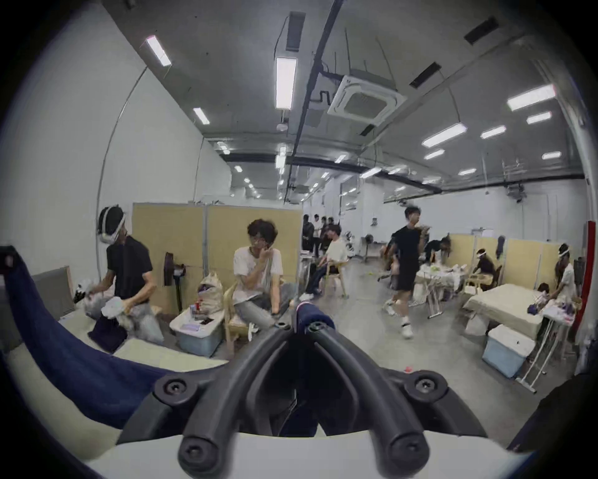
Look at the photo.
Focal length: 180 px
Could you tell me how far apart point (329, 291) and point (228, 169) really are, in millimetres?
4869 mm.
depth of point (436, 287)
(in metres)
2.551 m.
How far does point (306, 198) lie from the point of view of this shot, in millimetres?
7106 mm.
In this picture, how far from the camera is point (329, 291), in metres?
3.333 m.
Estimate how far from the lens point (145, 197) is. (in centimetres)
169.4 cm.
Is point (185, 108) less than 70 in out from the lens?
No.
